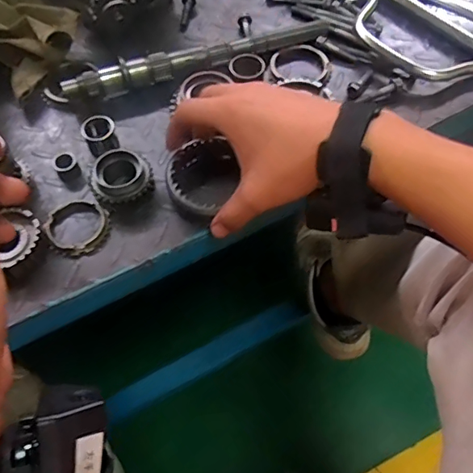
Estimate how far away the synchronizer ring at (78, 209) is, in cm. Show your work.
Edges: (42, 227), (109, 227)
Actual size ≈ 5.8 cm
Size in the image = 109 - 42 = 67 px
Focal length ≈ 490 px
Distance = focal length × actual size / size in the image = 490 × 5.8 / 67 = 42.4 cm
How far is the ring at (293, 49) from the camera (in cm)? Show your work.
Edges: (269, 62), (330, 65)
Actual size ≈ 6.5 cm
Size in the image = √((330 - 269)² + (65 - 62)²) = 61 px
Distance = focal length × actual size / size in the image = 490 × 6.5 / 61 = 52.2 cm
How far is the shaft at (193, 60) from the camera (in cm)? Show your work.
Edges: (62, 95), (323, 21)
Actual size ≈ 28.3 cm
Size in the image = √((323 - 62)² + (95 - 21)²) = 271 px
Distance = focal length × actual size / size in the image = 490 × 28.3 / 271 = 51.2 cm
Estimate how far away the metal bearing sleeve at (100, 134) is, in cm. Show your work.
Edges: (92, 116), (108, 151)
Actual size ≈ 3.6 cm
Size in the image = √((108 - 92)² + (151 - 116)²) = 38 px
Distance = focal length × actual size / size in the image = 490 × 3.6 / 38 = 46.4 cm
